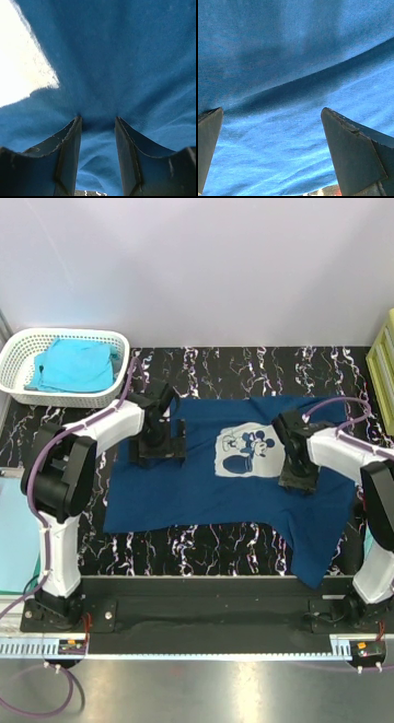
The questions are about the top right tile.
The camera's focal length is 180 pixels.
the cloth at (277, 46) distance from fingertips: 2.2in
